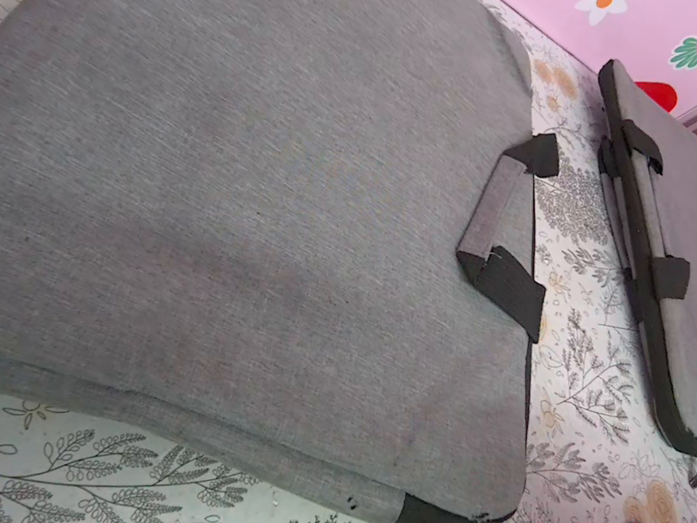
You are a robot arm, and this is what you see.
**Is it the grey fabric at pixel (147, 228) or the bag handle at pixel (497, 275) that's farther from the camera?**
bag handle

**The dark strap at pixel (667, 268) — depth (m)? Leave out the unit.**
0.479

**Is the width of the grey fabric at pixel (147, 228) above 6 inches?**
yes

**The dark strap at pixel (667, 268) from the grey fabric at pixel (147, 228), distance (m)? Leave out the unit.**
0.426

